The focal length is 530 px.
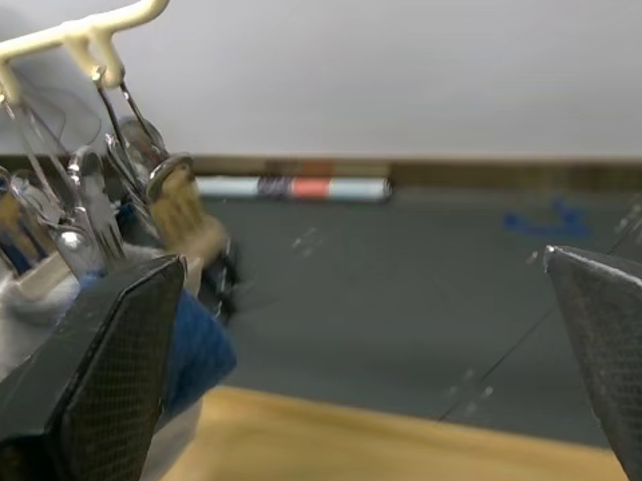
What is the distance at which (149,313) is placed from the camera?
0.086m

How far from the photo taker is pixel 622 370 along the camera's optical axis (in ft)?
0.263

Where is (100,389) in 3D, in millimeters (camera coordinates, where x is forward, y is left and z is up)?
(68, 28, -19)

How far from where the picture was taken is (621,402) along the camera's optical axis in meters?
0.081

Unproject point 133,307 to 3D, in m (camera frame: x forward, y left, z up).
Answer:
(0.079, 0.028, -0.010)

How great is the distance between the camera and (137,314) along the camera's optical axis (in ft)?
0.264

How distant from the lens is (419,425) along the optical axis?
321 millimetres

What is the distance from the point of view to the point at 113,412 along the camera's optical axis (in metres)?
0.071

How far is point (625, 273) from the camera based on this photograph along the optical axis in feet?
0.266

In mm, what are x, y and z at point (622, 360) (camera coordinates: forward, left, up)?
(80, -46, -18)

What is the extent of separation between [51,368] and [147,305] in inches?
0.81

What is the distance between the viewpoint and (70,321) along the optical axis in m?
0.074

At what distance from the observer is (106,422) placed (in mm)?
69
